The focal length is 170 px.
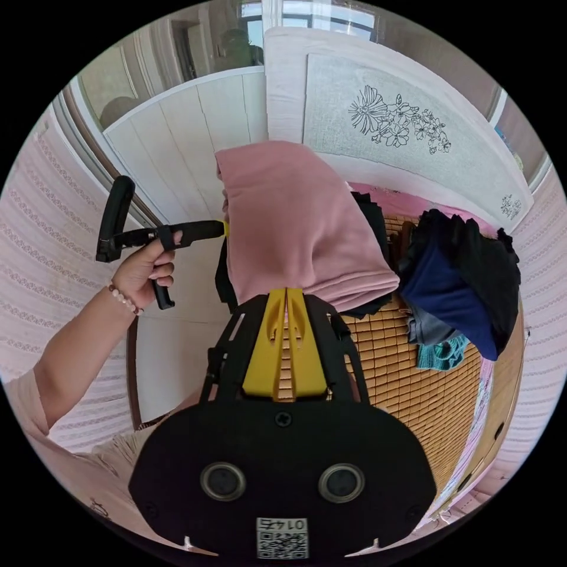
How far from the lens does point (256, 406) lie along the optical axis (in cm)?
4.8

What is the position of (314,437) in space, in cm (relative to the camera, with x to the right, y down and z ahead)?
(1.0, 4.6, 3.9)

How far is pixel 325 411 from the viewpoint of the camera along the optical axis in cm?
4.6

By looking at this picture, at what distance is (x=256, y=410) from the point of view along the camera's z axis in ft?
0.153

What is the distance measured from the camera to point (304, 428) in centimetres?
4.2

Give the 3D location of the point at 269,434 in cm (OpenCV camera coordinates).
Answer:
(-0.5, 4.5, 4.0)

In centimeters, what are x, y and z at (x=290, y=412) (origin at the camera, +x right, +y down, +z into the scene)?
(0.2, 4.1, 4.6)

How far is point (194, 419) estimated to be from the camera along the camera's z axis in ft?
0.137

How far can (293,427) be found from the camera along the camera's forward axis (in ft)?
0.137

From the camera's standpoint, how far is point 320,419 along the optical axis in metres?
0.044

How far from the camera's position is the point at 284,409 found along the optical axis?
0.154 feet

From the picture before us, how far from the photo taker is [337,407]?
4.7 cm
